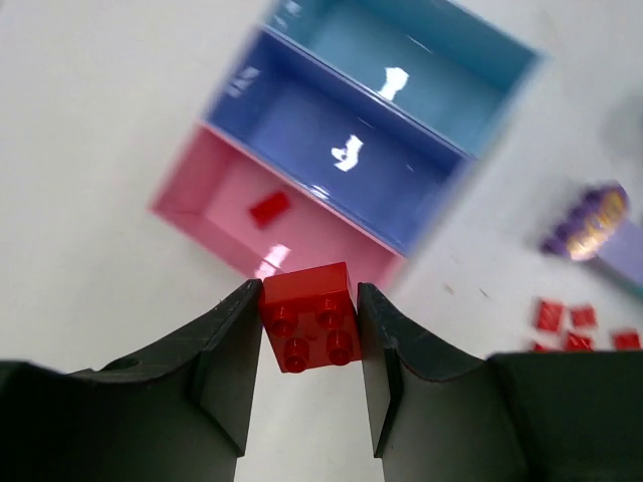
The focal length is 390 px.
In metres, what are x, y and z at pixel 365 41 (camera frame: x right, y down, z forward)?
(0.032, -0.164, 0.312)

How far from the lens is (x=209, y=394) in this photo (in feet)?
0.26

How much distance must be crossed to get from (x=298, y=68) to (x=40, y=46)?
0.840 ft

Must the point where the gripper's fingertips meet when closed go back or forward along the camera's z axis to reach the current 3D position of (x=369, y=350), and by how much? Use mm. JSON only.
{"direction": "back", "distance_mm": 43}

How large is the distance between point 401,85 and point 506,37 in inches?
3.50

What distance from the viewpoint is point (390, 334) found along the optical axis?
3.58 inches

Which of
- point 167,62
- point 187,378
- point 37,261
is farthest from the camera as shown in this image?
point 37,261

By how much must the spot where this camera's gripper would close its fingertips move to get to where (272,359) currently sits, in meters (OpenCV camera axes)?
(-0.039, 0.083, 0.193)

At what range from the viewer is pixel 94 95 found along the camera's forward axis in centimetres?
35.2

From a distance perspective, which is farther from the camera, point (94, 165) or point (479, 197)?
point (94, 165)

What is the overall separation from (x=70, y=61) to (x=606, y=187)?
45.5cm

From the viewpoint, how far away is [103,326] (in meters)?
0.36

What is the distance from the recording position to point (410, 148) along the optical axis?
30.6 cm

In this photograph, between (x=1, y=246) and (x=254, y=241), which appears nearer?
(x=254, y=241)

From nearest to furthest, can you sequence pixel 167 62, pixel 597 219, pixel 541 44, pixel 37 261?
1. pixel 597 219
2. pixel 541 44
3. pixel 167 62
4. pixel 37 261

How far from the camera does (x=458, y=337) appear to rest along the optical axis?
318mm

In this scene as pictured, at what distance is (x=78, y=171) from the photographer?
0.36m

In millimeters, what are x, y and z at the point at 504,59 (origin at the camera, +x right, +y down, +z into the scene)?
(119, -124, 258)

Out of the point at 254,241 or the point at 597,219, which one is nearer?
the point at 597,219

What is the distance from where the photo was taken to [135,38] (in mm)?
343

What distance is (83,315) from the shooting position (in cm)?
36.6

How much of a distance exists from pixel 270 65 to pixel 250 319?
23.7 cm

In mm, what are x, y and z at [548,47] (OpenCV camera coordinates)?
(170, -152, 296)

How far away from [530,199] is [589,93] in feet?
0.29

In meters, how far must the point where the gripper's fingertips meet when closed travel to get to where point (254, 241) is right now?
0.19

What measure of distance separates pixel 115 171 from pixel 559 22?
1.265 feet

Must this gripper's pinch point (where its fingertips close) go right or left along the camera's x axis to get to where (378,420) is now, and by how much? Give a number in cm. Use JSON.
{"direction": "right", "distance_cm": 1.8}
